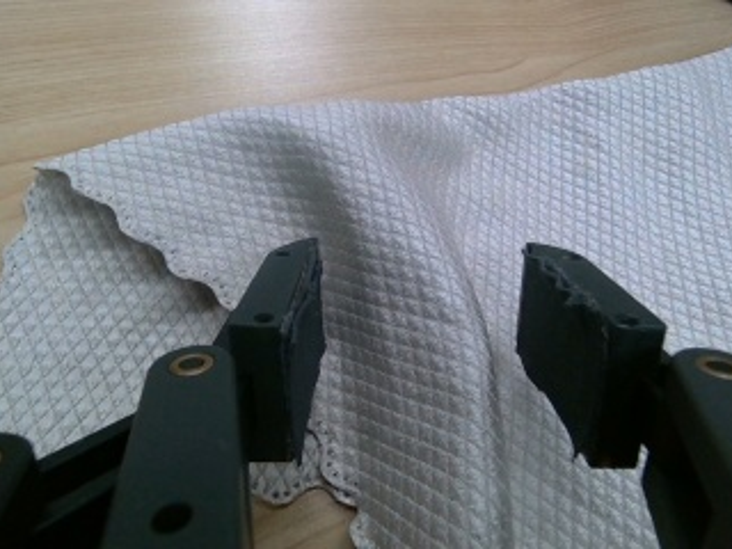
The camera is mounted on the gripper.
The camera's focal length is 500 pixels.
Q: What's the range from the camera to the spot at (442, 99)? Round it. Say it as you would aloud.
A: fifteen centimetres
Q: What's the range from the camera to the spot at (410, 161)? Round it. Say it as you would aloud.
A: twelve centimetres
Q: What's the range from the camera to the spot at (307, 218)? Round it. Say it as you would aloud.
A: eleven centimetres
